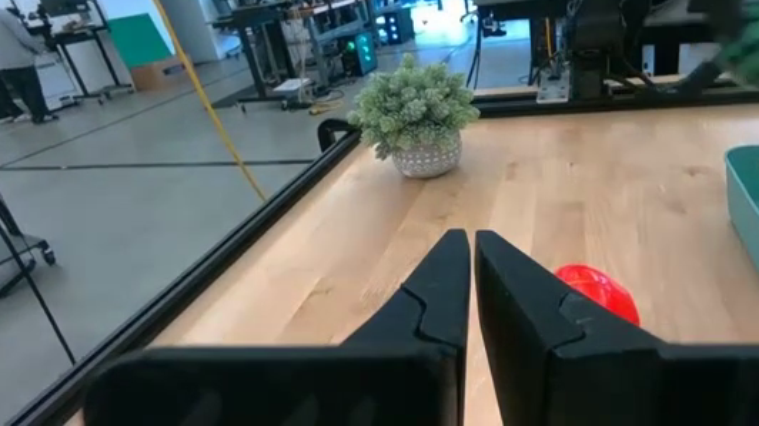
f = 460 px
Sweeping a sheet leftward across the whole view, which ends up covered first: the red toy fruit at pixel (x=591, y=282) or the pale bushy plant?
the red toy fruit
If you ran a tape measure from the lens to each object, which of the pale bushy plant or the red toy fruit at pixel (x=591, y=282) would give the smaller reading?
the red toy fruit
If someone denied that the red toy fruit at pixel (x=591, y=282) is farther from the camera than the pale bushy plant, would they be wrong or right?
right
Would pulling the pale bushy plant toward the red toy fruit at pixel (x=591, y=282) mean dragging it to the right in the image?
yes
